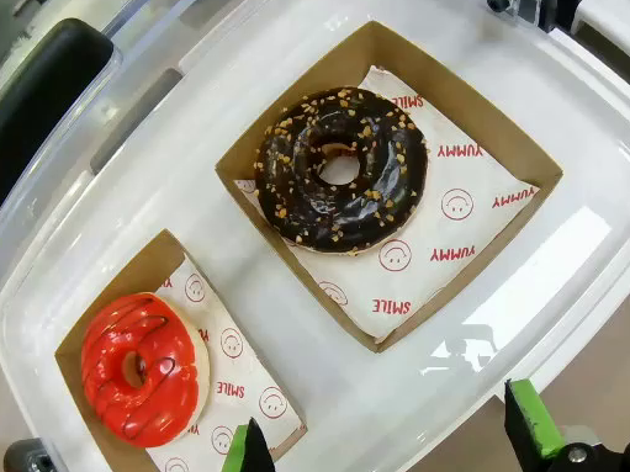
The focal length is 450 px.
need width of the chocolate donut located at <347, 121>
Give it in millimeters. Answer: 90
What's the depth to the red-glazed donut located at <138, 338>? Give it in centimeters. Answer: 22.6
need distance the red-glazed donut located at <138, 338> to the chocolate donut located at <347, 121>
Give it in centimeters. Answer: 16.2
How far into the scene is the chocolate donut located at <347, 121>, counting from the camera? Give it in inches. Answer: 9.0
